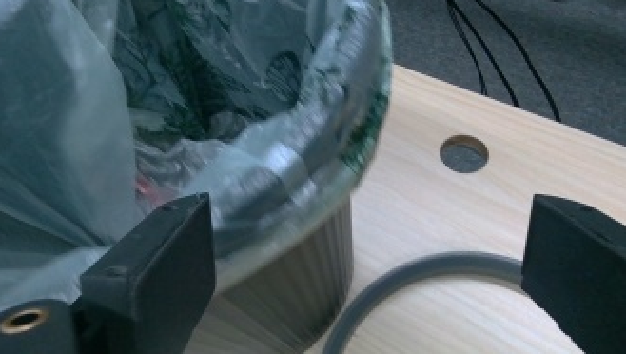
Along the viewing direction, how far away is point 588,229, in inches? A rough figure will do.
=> 3 in
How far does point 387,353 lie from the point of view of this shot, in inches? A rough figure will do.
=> 13 in
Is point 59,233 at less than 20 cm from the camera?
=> No
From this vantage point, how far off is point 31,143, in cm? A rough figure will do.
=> 24 cm
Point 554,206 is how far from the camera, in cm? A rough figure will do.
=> 8 cm
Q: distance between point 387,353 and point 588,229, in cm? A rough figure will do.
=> 29 cm
